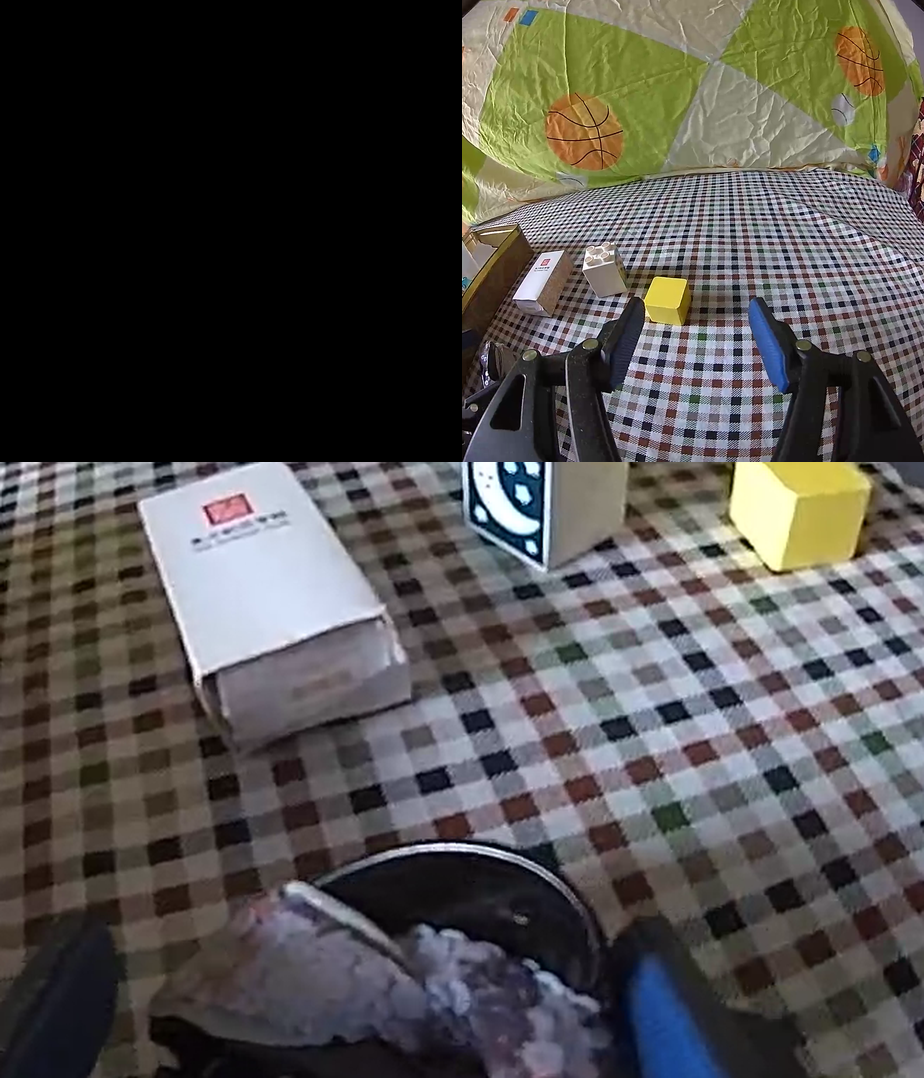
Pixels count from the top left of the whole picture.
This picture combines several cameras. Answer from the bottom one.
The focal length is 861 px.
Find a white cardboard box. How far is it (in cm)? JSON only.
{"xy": [277, 607], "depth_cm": 17.3}
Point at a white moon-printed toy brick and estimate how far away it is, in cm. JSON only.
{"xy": [545, 481], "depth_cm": 19.5}
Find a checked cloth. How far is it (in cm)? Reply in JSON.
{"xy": [811, 817], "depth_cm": 15.3}
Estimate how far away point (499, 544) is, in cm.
22.3
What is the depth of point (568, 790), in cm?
16.6
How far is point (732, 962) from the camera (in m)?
0.14
